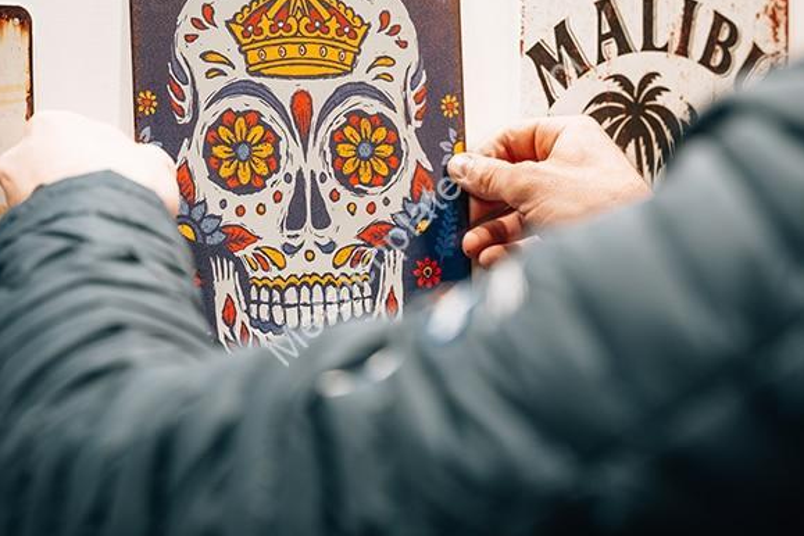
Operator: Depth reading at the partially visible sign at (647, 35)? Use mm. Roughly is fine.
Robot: 1028 millimetres
